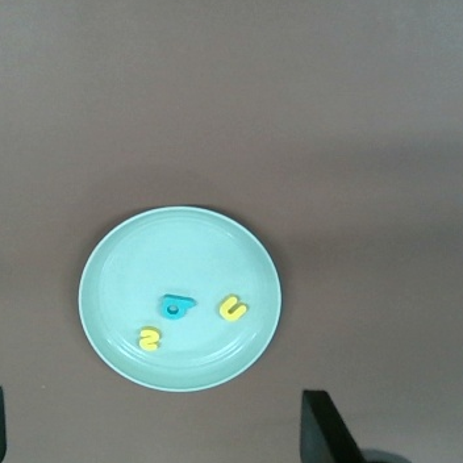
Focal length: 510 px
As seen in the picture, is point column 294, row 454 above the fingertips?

No

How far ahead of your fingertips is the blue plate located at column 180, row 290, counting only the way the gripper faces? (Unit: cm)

Approx. 34.7 cm

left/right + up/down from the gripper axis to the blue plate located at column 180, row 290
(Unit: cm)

0.4 cm to the right and 5.5 cm down

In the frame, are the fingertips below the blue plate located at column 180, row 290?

Yes

